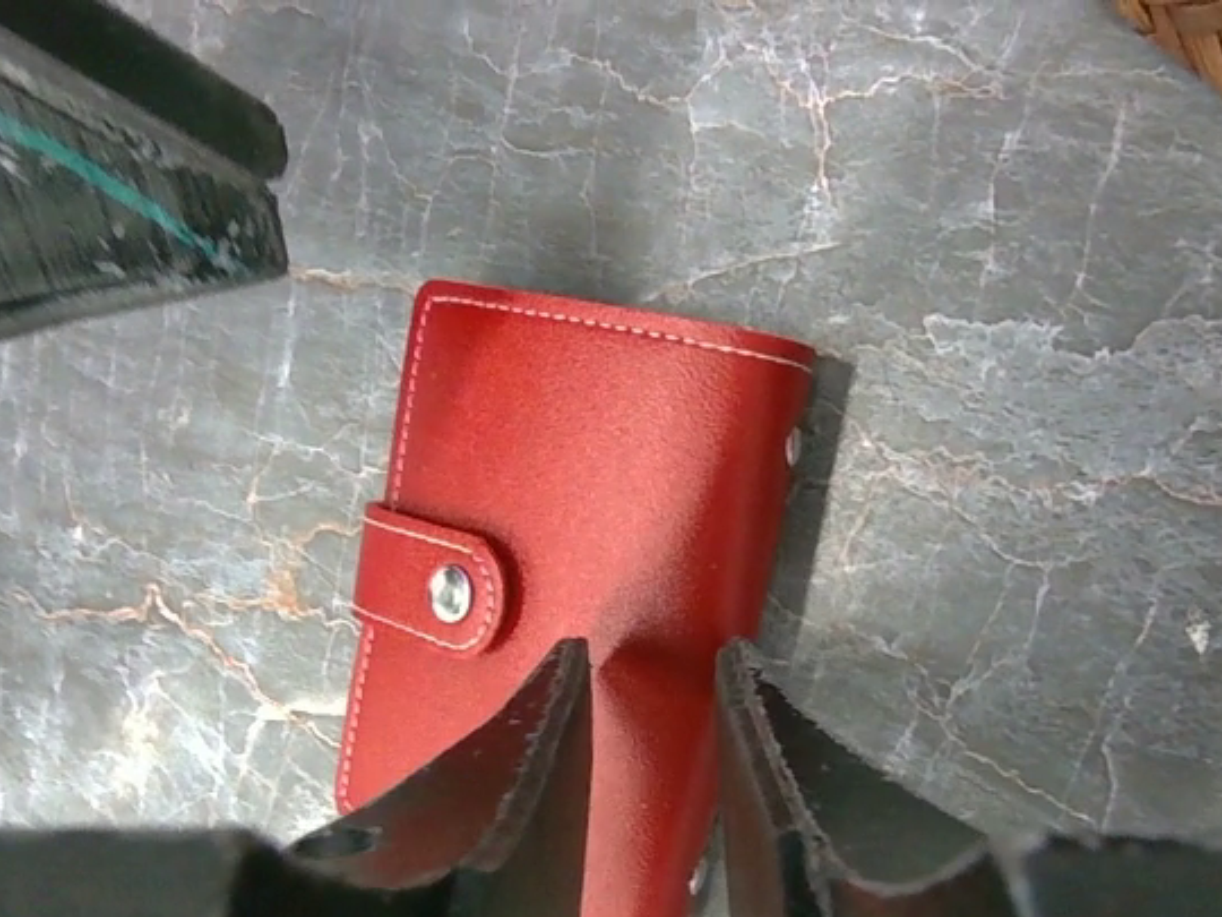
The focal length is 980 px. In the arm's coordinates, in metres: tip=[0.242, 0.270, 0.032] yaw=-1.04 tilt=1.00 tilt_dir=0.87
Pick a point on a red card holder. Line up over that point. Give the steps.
Red card holder: at (578, 515)
Going straight down, the gripper lands at: (658, 655)
Gap right in the image ~ -0.013 m
Gap up in the image ~ 0.021 m
Image right, in the arm's axes = (cos(yaw), sin(yaw)) = (cos(-1.04), sin(-1.04)) = (0.506, -0.862)
Image up, in the arm's axes = (-sin(yaw), cos(yaw)) = (0.862, 0.506)
Move = gap right * image right + gap up * image up = -0.013 * (0.506, -0.862) + 0.021 * (0.862, 0.506) = (0.012, 0.022) m
New position = tip + move = (0.242, 0.270) + (0.012, 0.022) = (0.254, 0.292) m
Distance to move = sqrt(0.012**2 + 0.022**2) = 0.025 m
Lined up to begin with (within 0.02 m)? 0.025 >= 0.02, so no
